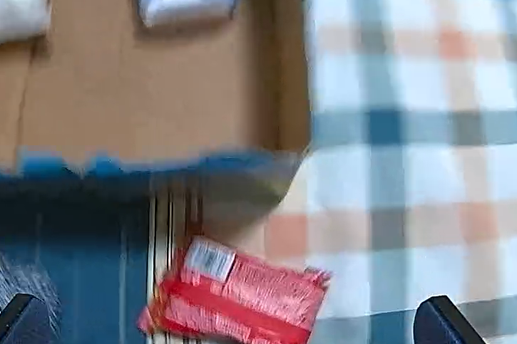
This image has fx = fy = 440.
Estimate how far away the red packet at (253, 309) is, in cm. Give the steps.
True span ~ 10.8 cm
Edge pixels: (166, 273), (311, 333)
Apparent span = sqrt((311 - 166)**2 + (333 - 273)**2) = 157 px
Distance = focal length * true span / apparent span = 440 * 10.8 / 157 = 30.3 cm
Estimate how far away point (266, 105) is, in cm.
32.5
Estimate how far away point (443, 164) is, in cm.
31.3
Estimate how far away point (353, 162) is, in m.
0.315
